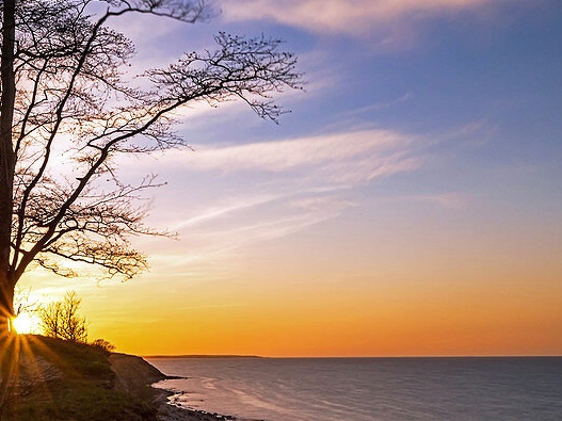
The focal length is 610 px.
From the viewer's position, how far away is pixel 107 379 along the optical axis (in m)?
24.3

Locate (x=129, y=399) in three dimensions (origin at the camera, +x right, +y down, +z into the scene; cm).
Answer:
(-393, 489, 1529)

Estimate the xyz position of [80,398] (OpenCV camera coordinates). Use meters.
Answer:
(-5.14, 4.83, 14.95)

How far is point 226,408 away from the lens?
5357 centimetres

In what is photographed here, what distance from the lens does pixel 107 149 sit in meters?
11.7

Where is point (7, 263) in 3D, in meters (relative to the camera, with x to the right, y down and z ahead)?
(-5.00, 0.98, 10.47)

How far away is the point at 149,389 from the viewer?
4808 cm

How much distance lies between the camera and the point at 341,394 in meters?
76.0

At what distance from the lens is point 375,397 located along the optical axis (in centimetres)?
7467

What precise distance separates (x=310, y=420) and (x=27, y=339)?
2791 cm

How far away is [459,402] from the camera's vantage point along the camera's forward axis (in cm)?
7152

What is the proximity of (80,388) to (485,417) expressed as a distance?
1889 inches

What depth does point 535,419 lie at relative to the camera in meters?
58.4

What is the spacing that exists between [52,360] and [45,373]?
12.0ft

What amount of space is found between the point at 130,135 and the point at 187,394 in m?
57.9

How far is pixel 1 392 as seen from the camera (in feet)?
35.2
